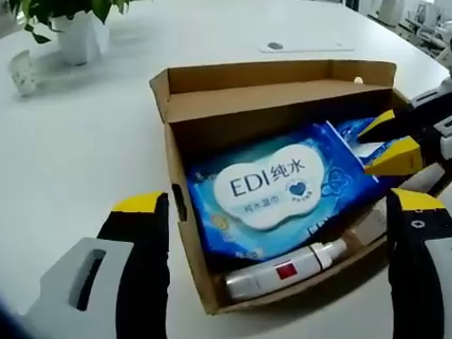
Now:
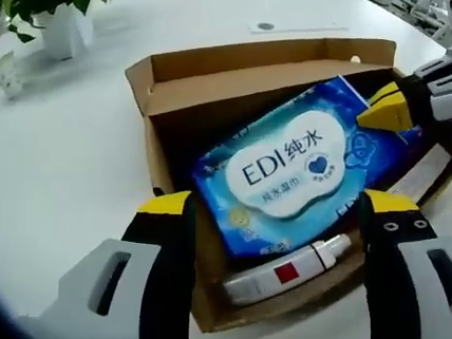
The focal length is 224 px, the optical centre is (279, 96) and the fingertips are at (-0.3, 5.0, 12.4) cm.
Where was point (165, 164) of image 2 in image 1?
[182, 167]
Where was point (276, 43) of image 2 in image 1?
[284, 63]
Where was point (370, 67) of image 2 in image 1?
[371, 87]
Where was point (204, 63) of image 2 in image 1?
[217, 79]
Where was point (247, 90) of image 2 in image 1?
[259, 104]
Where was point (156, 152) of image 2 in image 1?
[175, 156]
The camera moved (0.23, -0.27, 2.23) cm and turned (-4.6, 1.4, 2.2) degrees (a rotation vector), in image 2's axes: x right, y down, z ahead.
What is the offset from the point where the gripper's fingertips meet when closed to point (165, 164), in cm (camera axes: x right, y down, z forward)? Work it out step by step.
In image 1: (182, 167)
Lens distortion: too large to triangulate
Depth by eye: about 15.6 cm
Right of the camera: about -9.1 cm
Down from the camera: about 5.4 cm
Offset = (right, down, depth) - fingertips = (-9.1, 5.4, 15.6) - (-0.3, 5.0, 12.4) = (-8.8, 0.4, 3.2) cm
Would the fingertips close on that exact spot? no
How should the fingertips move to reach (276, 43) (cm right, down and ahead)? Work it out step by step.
In image 1: (284, 63)
Lens distortion: small
With the camera's turn undone = (284, 63) rotated by (4.6, -1.4, -2.2) degrees = (277, 44)
Parallax in x = 277 - 276 = 1 px, too small to triangulate
Depth by eye: about 35.5 cm
Right of the camera = (x - centre x) * depth / focal length = (276 - 279) * 35.5 / 224 = -0.5 cm
Down from the camera = (y - centre y) * depth / focal length = (43 - 96) * 35.5 / 224 = -8.4 cm
Offset = (right, down, depth) - fingertips = (-0.5, -8.4, 35.5) - (-0.3, 5.0, 12.4) = (-0.2, -13.4, 23.1) cm
Would the fingertips close on that exact spot? no
